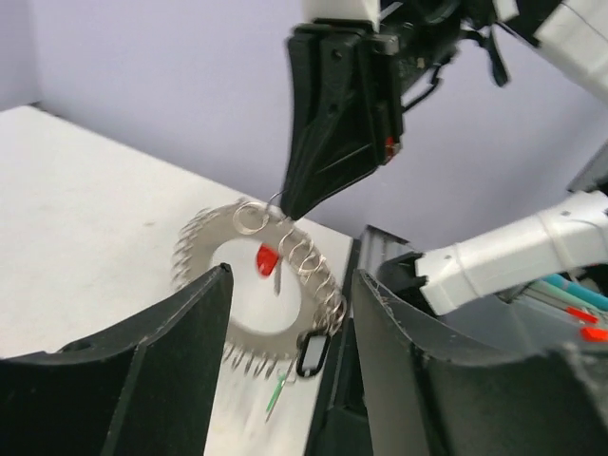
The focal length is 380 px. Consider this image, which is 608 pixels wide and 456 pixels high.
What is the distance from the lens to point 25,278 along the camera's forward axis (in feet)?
1.442

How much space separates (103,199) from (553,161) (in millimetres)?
740

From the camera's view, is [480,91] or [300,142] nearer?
[300,142]

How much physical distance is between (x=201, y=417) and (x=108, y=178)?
62.0cm

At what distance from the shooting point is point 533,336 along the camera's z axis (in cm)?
65.9

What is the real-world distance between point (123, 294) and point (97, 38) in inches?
20.10

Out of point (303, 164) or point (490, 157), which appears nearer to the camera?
point (303, 164)

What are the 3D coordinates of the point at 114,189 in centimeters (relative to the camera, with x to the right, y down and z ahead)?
(-31.0, -7.1, 61.5)

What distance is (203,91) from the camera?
2.267 feet

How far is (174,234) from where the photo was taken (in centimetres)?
57.8

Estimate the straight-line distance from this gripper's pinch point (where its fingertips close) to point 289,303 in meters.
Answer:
0.400

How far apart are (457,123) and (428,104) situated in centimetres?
5.9

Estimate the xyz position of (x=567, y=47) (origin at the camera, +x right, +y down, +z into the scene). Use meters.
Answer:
(0.189, -0.131, 0.263)

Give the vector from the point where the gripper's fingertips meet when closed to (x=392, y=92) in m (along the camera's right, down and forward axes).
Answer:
(0.065, -0.109, 0.095)

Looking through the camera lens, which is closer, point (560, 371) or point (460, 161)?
point (560, 371)

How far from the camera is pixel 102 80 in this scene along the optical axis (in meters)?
0.722

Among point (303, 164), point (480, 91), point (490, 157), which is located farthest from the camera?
point (490, 157)

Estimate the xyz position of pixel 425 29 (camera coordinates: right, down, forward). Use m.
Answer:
(0.089, -0.146, 0.267)

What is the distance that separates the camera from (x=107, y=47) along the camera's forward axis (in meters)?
0.686

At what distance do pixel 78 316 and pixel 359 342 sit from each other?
0.408m

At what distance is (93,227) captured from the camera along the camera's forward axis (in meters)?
0.536

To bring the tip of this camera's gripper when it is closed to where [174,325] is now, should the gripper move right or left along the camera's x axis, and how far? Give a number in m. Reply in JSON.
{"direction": "left", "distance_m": 0.025}

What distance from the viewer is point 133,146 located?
78.5 centimetres

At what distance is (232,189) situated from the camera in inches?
28.64

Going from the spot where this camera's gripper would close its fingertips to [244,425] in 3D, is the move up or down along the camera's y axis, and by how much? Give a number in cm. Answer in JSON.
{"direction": "down", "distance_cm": 18.5}

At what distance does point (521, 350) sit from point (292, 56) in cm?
61.6

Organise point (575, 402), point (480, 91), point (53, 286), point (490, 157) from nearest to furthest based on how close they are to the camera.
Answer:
point (575, 402), point (53, 286), point (480, 91), point (490, 157)
